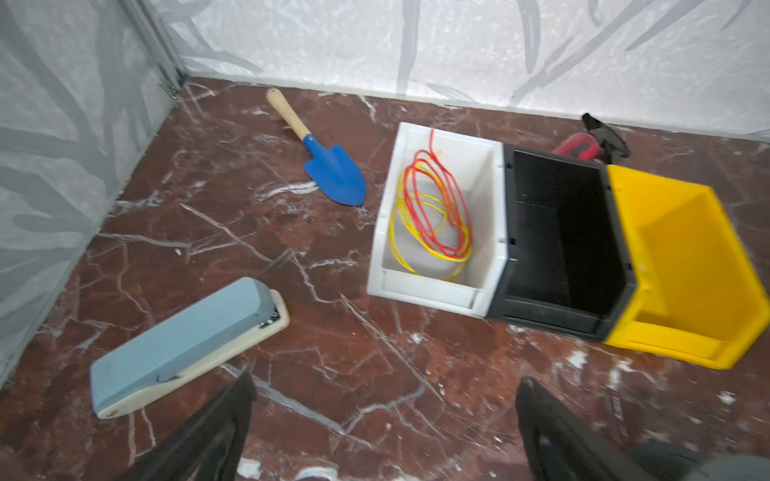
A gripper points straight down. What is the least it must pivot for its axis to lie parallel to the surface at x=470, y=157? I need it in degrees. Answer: 18°
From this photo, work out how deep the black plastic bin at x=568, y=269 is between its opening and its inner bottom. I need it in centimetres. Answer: 7.7 centimetres
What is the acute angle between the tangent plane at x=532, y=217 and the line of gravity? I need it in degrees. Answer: 89°
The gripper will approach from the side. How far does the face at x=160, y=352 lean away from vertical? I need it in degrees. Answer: 79°
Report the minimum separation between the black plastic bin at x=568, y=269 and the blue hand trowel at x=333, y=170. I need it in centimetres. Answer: 16.1 centimetres
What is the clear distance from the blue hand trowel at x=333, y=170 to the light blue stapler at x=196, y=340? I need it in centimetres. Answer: 13.3 centimetres
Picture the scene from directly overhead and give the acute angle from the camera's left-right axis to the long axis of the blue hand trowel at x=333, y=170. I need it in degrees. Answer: 48°
